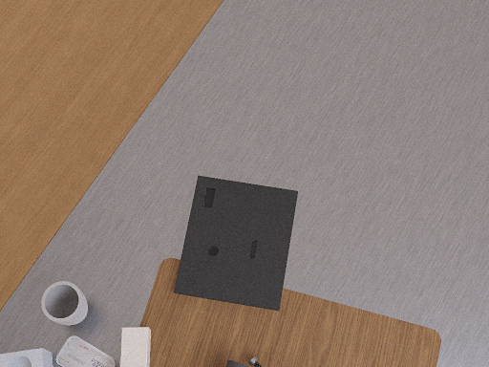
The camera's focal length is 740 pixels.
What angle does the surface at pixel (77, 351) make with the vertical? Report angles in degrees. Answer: approximately 90°
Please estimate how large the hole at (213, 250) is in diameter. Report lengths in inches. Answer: approximately 0.6 in
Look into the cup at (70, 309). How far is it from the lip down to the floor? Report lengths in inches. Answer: approximately 2.7 in
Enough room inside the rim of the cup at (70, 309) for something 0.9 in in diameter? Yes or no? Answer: yes
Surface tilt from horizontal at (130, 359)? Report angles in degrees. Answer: approximately 0°
